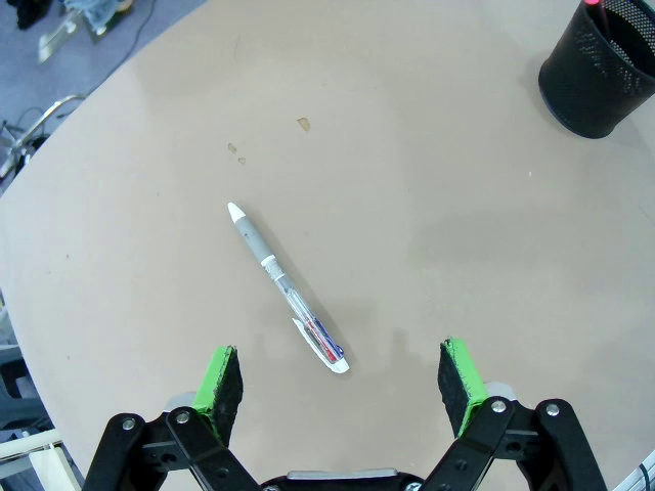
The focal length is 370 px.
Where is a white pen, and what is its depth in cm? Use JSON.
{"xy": [288, 292], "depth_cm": 24.3}
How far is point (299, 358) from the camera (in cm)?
24.5
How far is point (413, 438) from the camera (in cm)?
22.8
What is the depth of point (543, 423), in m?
0.081
